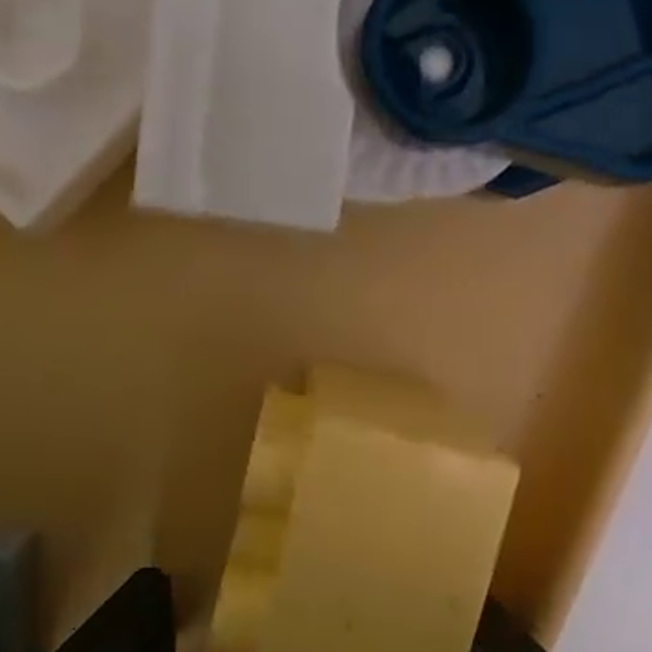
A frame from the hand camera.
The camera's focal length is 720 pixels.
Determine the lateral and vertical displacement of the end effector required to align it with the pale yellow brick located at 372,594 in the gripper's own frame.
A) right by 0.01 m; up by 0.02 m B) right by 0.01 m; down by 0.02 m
A)
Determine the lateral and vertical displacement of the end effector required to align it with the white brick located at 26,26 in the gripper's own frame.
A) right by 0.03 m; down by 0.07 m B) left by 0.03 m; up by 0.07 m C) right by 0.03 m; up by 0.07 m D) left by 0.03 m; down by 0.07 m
B)
